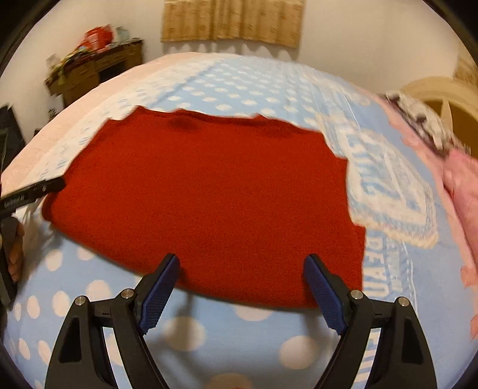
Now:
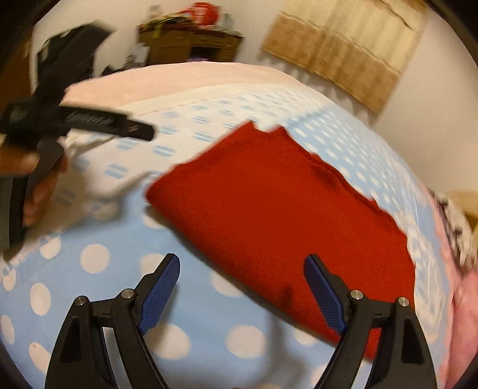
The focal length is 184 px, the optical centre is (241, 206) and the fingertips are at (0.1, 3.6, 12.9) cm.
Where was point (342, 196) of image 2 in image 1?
[203, 130]
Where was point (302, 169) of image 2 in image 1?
[159, 129]
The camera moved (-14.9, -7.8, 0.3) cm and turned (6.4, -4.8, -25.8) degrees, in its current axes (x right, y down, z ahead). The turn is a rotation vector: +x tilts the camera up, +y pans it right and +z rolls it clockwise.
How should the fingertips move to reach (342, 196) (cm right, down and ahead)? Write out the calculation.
Same point in image 1: (203, 130)
Lens distortion: too large to triangulate
Depth by eye ≈ 26.0 cm
Right of the camera ≈ 15.9 cm
Down from the camera ≈ -1.6 cm
From the fingertips = (right, down, depth) - fingertips = (15.9, -1.6, 26.0) - (0.1, 3.6, 12.9) = (15.8, -5.2, 13.1) cm
Between the fingers? no
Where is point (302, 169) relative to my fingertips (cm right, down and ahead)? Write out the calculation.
Same point in image 1: (159, 129)
Lens distortion: too large to triangulate
Depth by eye ≈ 26.3 cm
Right of the camera ≈ 9.1 cm
Down from the camera ≈ -5.6 cm
From the fingertips = (right, down, depth) - fingertips = (9.1, -5.6, 26.3) - (0.1, 3.6, 12.9) = (9.0, -9.2, 13.4) cm
Between the fingers? no
